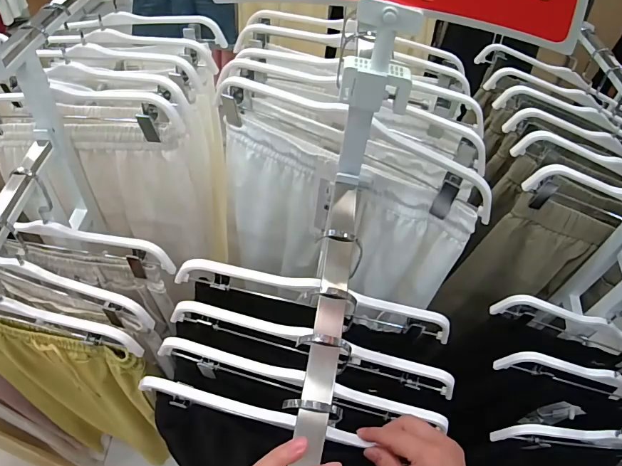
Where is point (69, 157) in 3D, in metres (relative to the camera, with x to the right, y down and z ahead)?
(-0.332, -0.118, 0.546)

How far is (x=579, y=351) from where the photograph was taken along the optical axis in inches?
24.44

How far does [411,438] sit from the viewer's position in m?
0.38

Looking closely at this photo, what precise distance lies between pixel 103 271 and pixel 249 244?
24.2 centimetres

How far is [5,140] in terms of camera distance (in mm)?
553

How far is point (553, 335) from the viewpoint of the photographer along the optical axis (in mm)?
642

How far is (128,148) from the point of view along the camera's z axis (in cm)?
55.5

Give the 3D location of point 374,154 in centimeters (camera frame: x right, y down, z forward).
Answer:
(8.6, -10.4, 56.9)

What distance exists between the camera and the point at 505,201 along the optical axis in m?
0.63

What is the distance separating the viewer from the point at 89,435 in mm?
1125

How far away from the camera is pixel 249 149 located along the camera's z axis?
585mm

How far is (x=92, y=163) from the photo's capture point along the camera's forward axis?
0.58 metres

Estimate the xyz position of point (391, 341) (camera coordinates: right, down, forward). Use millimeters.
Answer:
(113, 144, 582)
